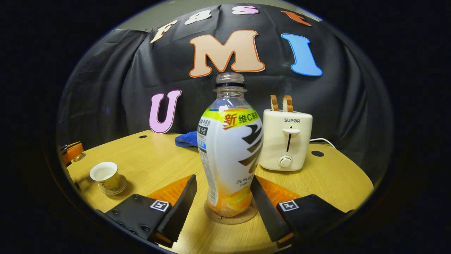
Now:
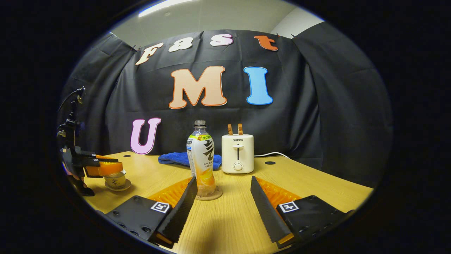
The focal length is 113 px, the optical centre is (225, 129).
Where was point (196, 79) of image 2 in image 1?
[222, 43]
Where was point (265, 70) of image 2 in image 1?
[306, 40]
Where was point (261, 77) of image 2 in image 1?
[304, 45]
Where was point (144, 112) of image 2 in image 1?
[163, 85]
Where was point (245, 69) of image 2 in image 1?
[283, 35]
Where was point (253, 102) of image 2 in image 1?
[300, 71]
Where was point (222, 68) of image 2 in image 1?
[253, 32]
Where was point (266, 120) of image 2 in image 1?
[314, 96]
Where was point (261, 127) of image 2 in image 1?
[310, 104]
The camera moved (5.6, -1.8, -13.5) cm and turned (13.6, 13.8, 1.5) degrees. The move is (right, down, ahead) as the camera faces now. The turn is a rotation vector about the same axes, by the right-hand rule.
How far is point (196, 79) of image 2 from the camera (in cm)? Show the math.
Same point in image 1: (222, 43)
Lens distortion: too large to triangulate
Depth by eye ≈ 63.6 cm
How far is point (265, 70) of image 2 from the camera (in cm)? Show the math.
Same point in image 1: (306, 40)
Lens distortion: too large to triangulate
Depth by eye ≈ 61.2 cm
